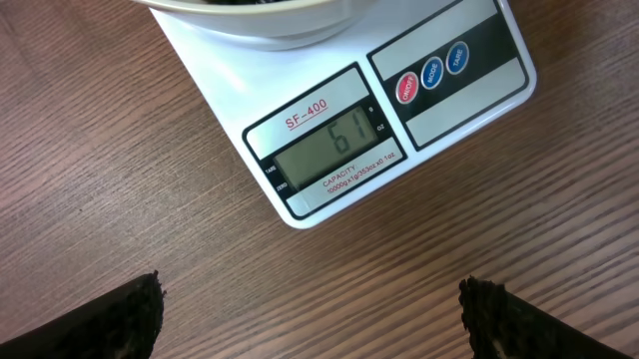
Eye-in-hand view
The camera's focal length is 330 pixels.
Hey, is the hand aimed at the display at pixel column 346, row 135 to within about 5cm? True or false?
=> True
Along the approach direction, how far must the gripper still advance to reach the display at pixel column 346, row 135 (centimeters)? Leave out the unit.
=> 8.6
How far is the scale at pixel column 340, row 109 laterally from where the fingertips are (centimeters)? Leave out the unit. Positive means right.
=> 1.1
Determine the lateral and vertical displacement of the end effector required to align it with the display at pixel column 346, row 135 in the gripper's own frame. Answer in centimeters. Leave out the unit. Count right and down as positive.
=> 1.4, -2.1
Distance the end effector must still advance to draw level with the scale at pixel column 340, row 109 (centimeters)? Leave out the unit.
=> 9.0
